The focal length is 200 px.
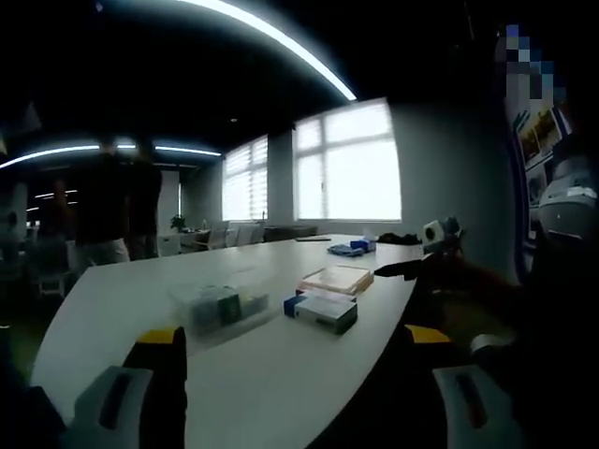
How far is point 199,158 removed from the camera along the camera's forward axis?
530.7 centimetres

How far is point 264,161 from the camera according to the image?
12.872 ft

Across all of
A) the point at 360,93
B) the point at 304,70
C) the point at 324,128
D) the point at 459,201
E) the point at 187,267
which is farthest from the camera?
the point at 324,128

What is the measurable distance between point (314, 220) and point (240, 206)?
220.8 centimetres

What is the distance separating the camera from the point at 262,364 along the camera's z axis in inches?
9.15

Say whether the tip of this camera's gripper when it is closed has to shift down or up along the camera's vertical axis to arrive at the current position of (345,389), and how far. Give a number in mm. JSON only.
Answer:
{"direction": "down", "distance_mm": 131}

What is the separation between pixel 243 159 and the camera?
14.447 ft

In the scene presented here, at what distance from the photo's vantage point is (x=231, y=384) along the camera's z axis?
18.5cm

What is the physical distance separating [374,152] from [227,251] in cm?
233.1

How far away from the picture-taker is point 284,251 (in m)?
1.206

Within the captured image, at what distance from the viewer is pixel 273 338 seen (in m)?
0.302

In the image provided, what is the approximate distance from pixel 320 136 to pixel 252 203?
2109 mm

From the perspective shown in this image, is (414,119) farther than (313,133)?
No

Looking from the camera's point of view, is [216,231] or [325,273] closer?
[325,273]

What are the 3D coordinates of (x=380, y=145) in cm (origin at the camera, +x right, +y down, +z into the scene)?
(115.9, -126.9, 236.5)

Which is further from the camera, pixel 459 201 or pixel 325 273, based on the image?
pixel 459 201

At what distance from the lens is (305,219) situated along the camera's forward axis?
3334 millimetres

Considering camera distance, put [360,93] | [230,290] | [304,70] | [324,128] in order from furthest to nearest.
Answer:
[324,128] → [360,93] → [304,70] → [230,290]

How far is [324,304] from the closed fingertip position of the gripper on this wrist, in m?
0.262

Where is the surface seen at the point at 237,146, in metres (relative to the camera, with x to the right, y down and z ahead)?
(-1.542, -2.333, 4.572)

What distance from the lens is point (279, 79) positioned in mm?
2253

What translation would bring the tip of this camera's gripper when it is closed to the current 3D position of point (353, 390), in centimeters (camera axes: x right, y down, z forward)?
(6.9, 13.1, 5.0)

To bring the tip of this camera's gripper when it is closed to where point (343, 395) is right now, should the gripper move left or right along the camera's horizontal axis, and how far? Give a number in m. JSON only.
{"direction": "right", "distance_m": 0.056}

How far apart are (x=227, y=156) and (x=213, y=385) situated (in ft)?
18.345

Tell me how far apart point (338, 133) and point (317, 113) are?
0.616m

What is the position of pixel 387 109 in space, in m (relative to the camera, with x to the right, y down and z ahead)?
(1.300, -1.814, 2.181)

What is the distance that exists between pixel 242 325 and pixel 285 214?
331.0 cm
